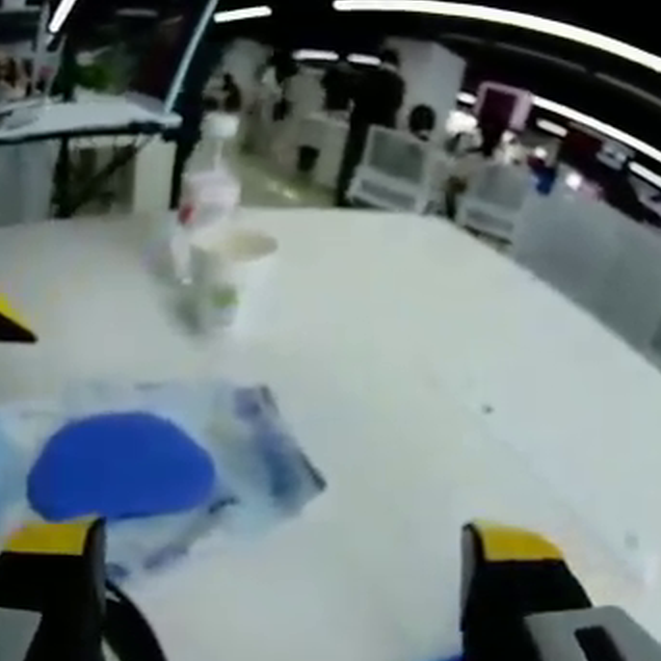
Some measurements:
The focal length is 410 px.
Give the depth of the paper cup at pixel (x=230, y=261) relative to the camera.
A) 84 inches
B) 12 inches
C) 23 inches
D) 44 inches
B) 12 inches
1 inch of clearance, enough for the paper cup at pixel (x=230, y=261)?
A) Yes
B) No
B) No
